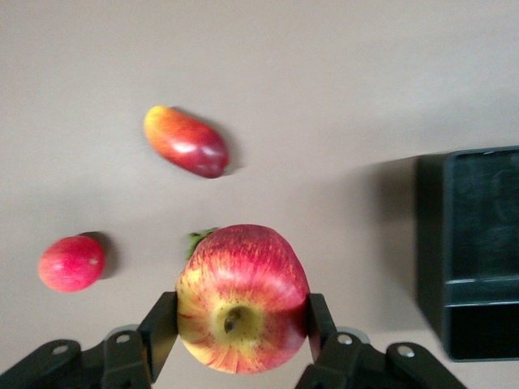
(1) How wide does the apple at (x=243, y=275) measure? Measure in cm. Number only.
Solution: 6.2
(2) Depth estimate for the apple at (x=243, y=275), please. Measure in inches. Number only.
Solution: 5.7
